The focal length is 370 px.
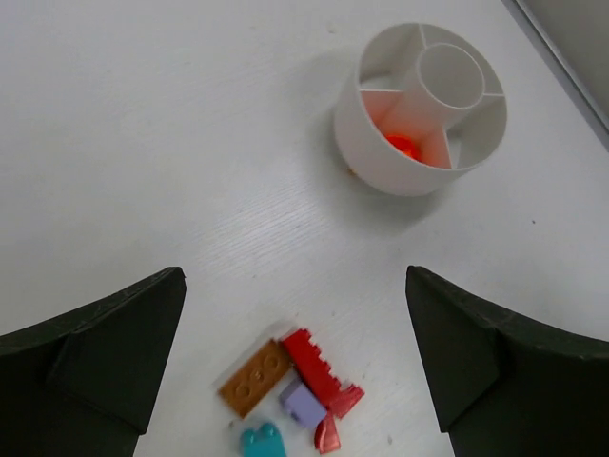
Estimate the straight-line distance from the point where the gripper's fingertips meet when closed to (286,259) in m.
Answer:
0.208

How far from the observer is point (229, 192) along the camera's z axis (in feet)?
1.184

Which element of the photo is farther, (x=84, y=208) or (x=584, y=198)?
(x=584, y=198)

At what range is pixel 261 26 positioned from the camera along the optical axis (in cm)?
41.7

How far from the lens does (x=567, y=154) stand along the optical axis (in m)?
0.472

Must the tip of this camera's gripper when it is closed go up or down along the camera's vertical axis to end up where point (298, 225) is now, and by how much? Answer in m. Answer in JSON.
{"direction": "up", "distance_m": 0.025}

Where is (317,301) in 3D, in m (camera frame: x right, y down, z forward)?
(0.010, 0.064, 0.354)

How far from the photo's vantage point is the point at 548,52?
538 millimetres

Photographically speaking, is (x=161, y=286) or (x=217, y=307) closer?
(x=161, y=286)

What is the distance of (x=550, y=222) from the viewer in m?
0.439

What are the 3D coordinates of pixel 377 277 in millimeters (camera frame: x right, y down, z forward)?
(70, 44, 373)

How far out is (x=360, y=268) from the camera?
0.372 metres

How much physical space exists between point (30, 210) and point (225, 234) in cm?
16.6

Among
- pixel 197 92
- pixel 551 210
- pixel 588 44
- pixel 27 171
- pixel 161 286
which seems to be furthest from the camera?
pixel 588 44

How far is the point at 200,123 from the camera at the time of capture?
37.2cm

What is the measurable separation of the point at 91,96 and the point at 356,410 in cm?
38.6

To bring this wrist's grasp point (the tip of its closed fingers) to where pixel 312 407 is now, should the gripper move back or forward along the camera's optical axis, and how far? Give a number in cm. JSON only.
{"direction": "forward", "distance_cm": 15.0}

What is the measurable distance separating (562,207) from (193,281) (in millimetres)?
436

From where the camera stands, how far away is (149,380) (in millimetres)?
118

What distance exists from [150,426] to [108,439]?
239 millimetres

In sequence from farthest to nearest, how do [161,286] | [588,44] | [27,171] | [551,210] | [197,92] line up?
1. [588,44]
2. [551,210]
3. [197,92]
4. [27,171]
5. [161,286]

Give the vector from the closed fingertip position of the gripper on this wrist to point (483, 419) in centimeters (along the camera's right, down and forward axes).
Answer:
(4.7, 2.7, -6.4)

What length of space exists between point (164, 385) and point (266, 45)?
35.9cm

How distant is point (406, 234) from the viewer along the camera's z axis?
0.392 metres

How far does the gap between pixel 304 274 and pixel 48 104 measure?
0.287 meters

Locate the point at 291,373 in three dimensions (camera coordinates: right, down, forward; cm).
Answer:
(-1.4, 12.5, 33.2)

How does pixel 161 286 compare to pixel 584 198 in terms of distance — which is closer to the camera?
pixel 161 286
